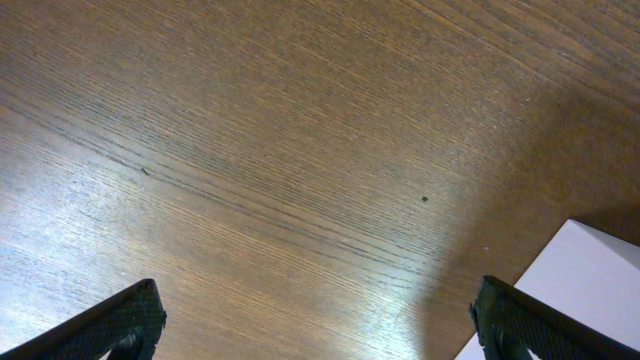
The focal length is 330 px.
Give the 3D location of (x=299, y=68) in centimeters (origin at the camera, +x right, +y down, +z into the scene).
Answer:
(-1.3, -6.6, 19.1)

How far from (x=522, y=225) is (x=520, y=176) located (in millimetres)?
36

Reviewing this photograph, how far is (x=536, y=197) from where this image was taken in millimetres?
211

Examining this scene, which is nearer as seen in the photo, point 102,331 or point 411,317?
point 102,331

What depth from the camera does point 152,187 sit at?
0.226 meters

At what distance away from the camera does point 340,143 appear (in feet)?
0.677

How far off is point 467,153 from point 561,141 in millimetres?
56

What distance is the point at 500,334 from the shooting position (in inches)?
3.25

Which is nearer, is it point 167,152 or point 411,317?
point 167,152

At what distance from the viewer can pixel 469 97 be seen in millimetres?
191

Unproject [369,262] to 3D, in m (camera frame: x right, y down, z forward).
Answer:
(0.035, 0.060, 0.237)

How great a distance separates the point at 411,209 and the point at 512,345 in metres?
0.141

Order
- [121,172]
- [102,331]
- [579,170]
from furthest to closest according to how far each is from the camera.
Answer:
1. [121,172]
2. [579,170]
3. [102,331]

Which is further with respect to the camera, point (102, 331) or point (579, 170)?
point (579, 170)

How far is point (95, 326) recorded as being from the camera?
0.068 meters

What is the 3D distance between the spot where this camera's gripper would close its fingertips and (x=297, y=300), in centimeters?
17.1

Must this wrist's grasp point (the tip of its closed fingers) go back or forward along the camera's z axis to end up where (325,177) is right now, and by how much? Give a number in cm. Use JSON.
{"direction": "forward", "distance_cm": 12.0}

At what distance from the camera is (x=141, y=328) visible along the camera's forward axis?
0.084m

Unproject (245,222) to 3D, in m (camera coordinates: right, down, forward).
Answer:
(-0.054, 0.030, 0.232)

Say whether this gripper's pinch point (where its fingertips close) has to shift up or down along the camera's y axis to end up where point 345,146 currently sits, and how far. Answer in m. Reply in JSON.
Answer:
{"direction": "up", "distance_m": 0.055}

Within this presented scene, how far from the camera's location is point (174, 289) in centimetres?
25.9

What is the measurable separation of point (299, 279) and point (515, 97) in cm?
18.9

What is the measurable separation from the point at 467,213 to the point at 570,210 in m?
0.067

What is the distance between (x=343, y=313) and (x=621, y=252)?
186 millimetres

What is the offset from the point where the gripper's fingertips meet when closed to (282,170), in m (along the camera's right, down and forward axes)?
(-0.025, -0.040, 0.120)

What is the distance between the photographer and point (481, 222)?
22.0 centimetres

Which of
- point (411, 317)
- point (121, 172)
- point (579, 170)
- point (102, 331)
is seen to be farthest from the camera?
point (411, 317)
